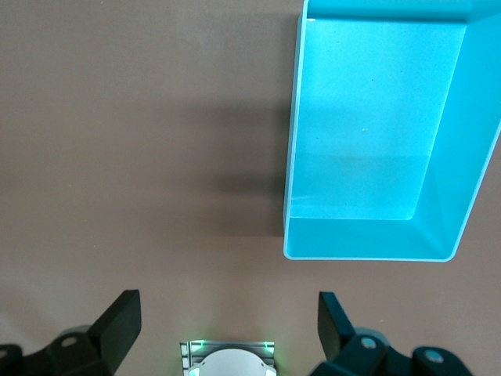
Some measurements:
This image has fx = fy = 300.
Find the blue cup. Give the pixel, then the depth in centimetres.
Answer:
There isn't a blue cup in this view.
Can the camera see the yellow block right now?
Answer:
no
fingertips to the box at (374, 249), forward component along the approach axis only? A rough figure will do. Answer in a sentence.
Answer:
That'd be 27 cm.
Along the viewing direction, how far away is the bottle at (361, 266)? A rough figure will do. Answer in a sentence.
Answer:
This photo doesn't show any bottle.
